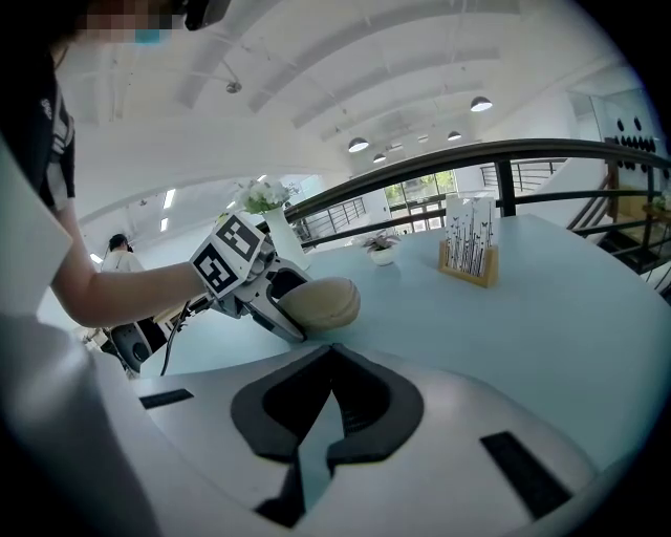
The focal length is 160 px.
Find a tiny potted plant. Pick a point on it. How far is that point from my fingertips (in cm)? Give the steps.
Where the fingertips would meet: at (324, 338), depth: about 10.7 cm
Tiny potted plant: at (381, 244), depth: about 35.6 cm
Forward = object depth - fingertip depth = 35.6 - 10.7 = 24.9 cm
Right of the fingertips: about 11.4 cm
Down from the fingertips: about -9.7 cm
Distance = sqrt(forward^2 + right^2 + down^2) = sqrt(24.9^2 + 11.4^2 + (-9.7)^2) = 29.1 cm
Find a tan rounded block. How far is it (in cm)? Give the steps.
Position in the image: (322, 304)
Edge pixels: (314, 280), (325, 329)
Size in pixels = sqrt((325 - 314)^2 + (329 - 280)^2) = 50 px
Actual size: about 6.4 cm
Depth = focal length * actual size / size in pixels = 160 * 6.4 / 50 = 20.5 cm
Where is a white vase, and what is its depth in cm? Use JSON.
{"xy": [287, 246], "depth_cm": 52.5}
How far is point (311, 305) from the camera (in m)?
0.194
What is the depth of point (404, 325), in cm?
19.1
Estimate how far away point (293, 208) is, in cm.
88.7
